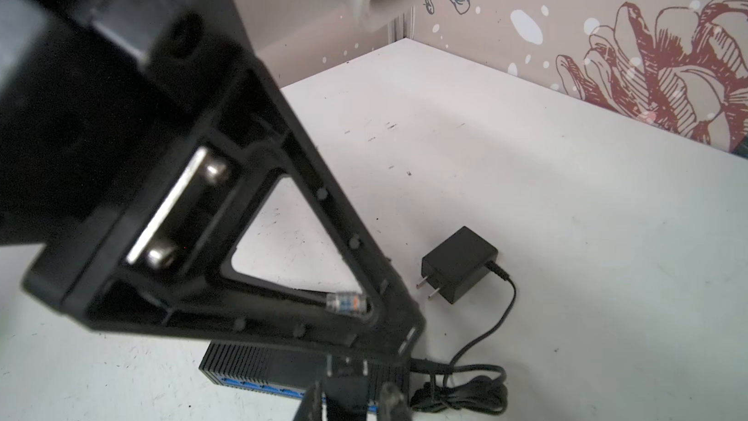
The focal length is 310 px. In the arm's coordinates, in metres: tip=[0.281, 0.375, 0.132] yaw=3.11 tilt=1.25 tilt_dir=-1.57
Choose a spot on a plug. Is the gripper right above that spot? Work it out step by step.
Plug: pixel (460, 260)
Where the gripper would land: (347, 398)
Gap right in the picture ≈ 0.079 m
Gap up in the picture ≈ 0.117 m
Picture right, in the arm's axes = (cos(yaw), sin(yaw)) = (cos(3.11), sin(3.11)) = (-1.000, 0.032)
Picture up, in the arm's axes = (-sin(yaw), cos(yaw)) = (-0.032, -1.000)
Move = gap right × picture right + gap up × picture up = 0.079 × (-1.000, 0.032) + 0.117 × (-0.032, -1.000) = (-0.083, -0.114) m
Goal = tip + move = (0.281, 0.375) + (-0.083, -0.114) = (0.198, 0.261) m
Length of the move = √((-0.083)² + (-0.114)²) = 0.141 m
Lined up (within 0.02 m)? 0.141 ≥ 0.02, so no
